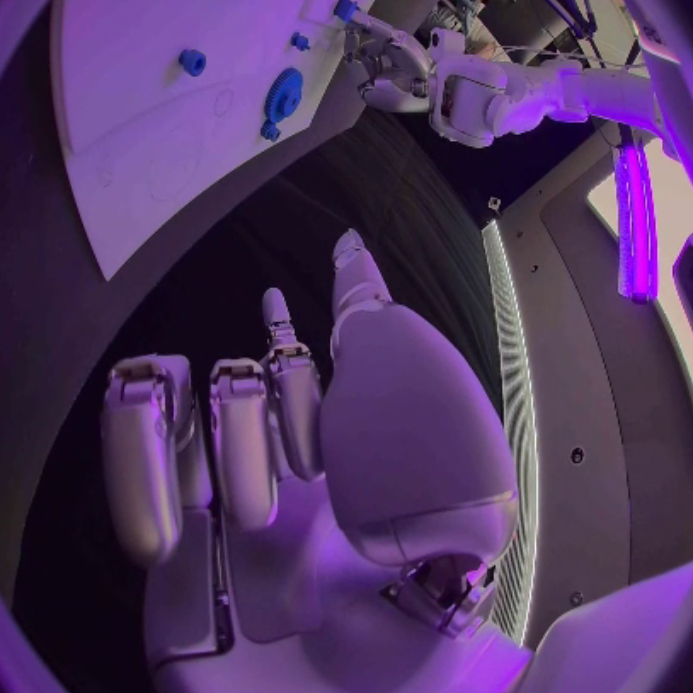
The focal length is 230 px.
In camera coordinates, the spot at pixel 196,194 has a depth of 197mm.
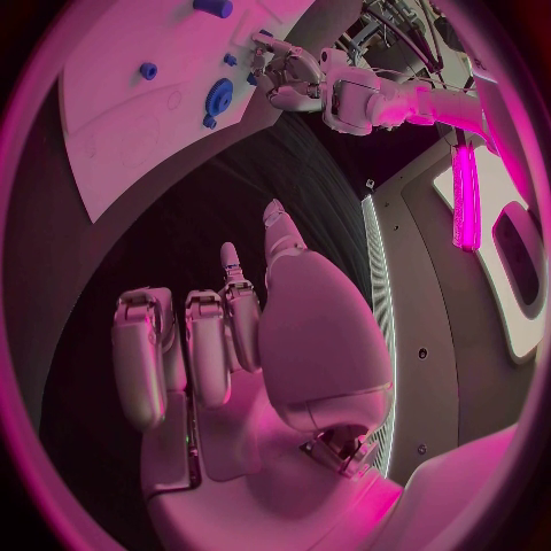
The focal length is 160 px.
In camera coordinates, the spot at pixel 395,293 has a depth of 1249mm.
